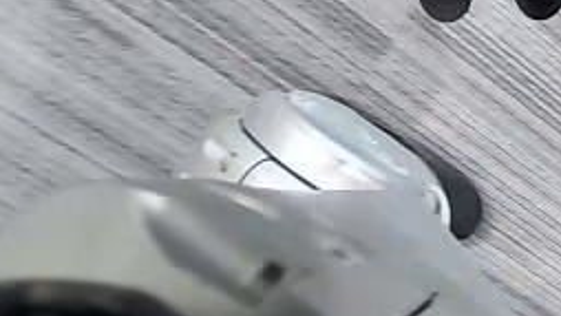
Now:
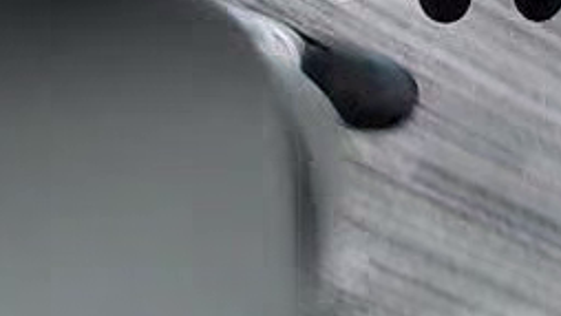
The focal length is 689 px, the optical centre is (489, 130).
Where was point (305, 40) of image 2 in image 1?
hidden
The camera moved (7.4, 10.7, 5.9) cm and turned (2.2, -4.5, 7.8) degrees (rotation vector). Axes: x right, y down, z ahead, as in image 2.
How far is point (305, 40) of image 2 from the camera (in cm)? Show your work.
Match in image 1: hidden, so can't triangulate
Estimated depth ≈ 53.8 cm
